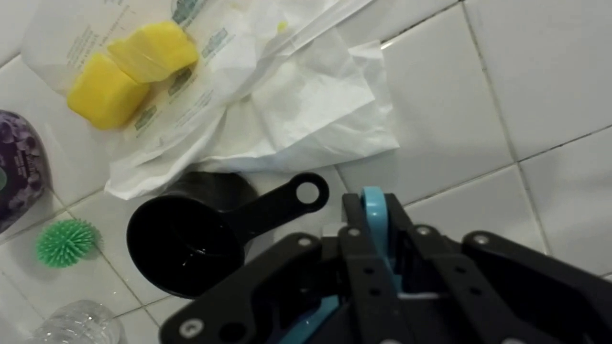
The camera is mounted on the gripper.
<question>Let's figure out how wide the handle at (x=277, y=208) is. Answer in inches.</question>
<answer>0.8 inches</answer>
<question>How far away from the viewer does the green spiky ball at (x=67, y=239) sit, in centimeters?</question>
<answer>27.9 centimeters</answer>
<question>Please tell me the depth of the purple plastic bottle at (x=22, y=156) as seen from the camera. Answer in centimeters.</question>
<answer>26.0 centimeters</answer>
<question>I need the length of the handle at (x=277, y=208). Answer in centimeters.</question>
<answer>6.4 centimeters</answer>
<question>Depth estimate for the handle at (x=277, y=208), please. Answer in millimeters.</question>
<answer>204 millimeters</answer>
